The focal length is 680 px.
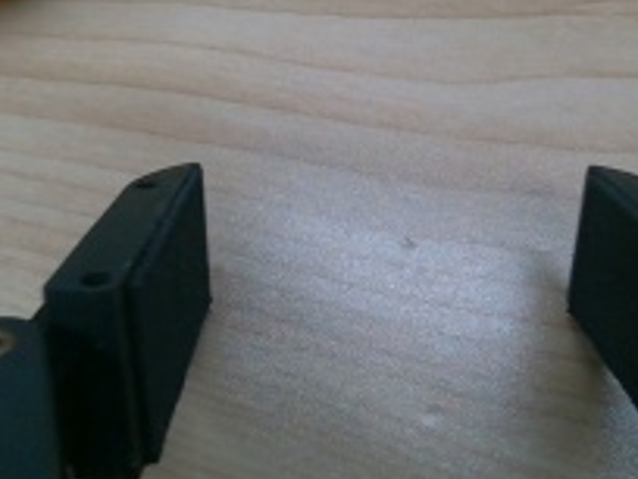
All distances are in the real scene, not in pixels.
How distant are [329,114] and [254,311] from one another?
0.039 meters

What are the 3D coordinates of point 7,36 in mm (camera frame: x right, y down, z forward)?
(-61, -40, 132)

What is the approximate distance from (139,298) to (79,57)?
7.8cm

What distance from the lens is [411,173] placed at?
11.7cm

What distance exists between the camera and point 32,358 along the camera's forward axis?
0.063m

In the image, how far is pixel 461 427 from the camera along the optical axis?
0.325 feet

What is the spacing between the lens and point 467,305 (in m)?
0.107

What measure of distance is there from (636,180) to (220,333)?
0.063 meters

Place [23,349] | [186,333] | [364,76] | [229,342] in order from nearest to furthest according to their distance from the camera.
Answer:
[23,349], [186,333], [229,342], [364,76]

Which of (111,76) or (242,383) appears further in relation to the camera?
(111,76)

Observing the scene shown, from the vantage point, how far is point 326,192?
11.6cm

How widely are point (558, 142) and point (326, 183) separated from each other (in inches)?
1.66

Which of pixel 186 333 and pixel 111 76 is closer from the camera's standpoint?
pixel 186 333

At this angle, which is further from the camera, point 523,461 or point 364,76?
point 364,76

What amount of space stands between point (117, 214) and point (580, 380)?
70mm

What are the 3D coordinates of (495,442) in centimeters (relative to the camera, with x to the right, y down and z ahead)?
(2.5, 2.9, 9.8)

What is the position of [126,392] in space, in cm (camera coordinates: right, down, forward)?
(-1.9, 1.5, 6.8)

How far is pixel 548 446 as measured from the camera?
0.320 ft

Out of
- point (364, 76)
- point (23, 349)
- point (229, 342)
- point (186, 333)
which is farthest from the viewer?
point (364, 76)

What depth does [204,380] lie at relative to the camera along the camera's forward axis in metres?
0.103

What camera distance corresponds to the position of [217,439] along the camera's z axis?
99 millimetres

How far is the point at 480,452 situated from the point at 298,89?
69 millimetres

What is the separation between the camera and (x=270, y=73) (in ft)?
0.416
